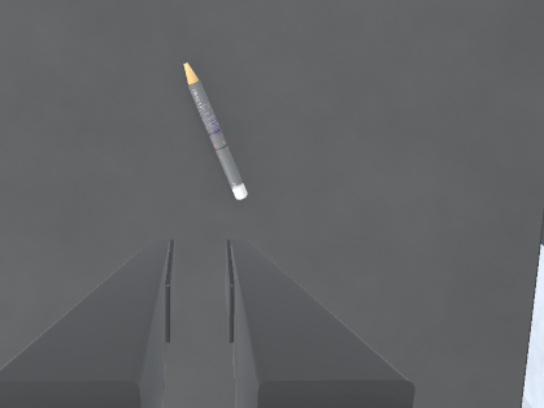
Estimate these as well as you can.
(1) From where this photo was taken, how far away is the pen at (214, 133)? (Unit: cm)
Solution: 38.4
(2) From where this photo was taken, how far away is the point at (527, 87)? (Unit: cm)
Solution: 39.7
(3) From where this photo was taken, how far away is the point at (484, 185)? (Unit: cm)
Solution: 41.3
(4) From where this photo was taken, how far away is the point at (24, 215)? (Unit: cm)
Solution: 39.9
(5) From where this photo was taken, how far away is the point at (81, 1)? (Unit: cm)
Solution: 36.4
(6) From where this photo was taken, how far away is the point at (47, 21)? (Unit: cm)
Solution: 36.6
